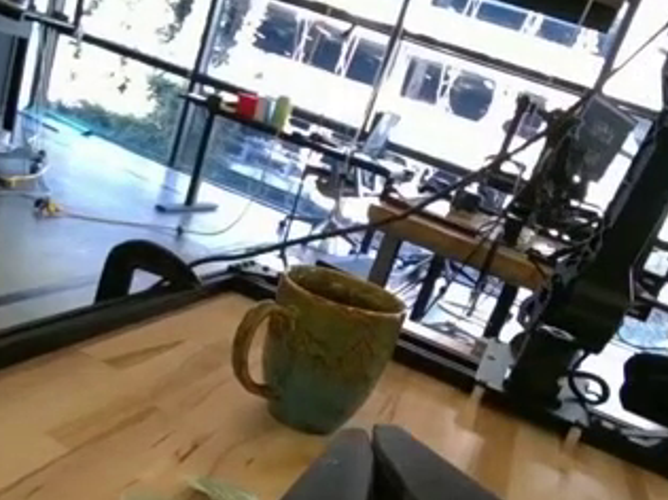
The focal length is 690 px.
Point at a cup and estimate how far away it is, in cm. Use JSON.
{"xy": [336, 316], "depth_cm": 49.4}
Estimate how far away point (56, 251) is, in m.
3.553
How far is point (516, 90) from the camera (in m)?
4.143
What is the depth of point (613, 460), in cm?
70.2
